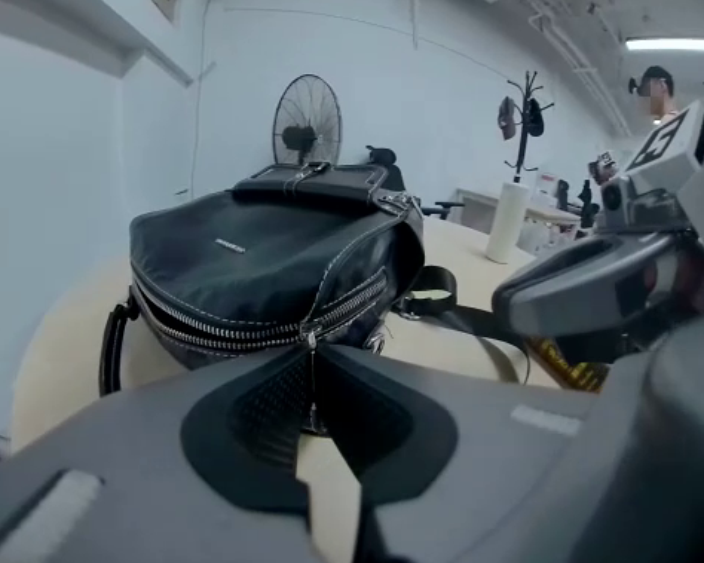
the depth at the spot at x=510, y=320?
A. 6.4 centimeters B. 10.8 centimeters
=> B
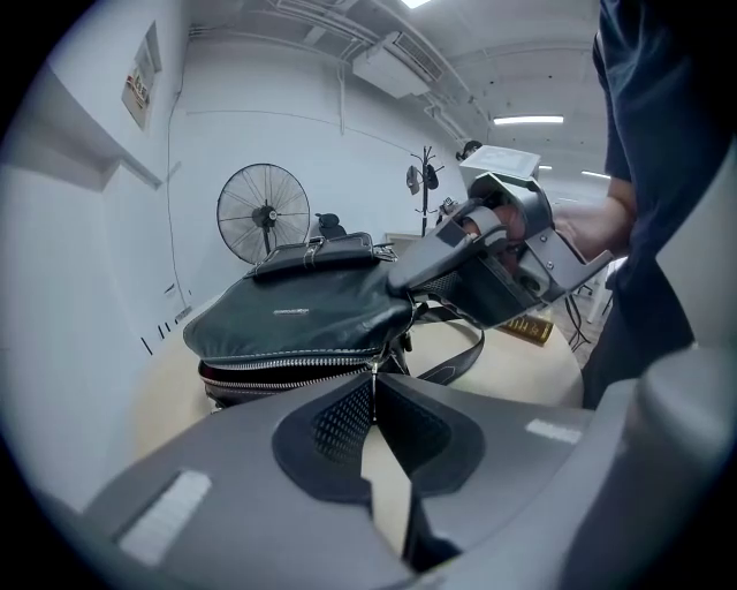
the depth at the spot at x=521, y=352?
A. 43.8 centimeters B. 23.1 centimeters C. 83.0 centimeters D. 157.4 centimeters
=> B
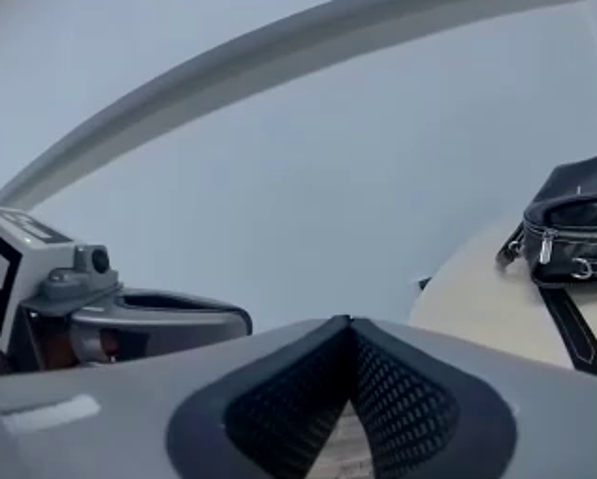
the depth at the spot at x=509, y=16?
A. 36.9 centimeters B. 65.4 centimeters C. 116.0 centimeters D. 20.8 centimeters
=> B
